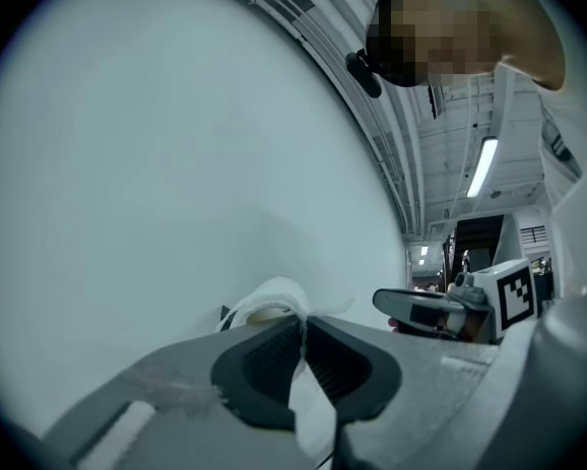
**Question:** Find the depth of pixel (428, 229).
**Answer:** 295.2cm

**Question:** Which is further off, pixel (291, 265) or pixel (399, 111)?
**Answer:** pixel (399, 111)

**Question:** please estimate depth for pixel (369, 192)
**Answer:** 116.8cm

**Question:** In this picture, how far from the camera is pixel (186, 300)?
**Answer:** 21.2cm

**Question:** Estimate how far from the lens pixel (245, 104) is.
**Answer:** 35.5cm

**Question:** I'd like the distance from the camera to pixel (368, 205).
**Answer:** 108.7cm

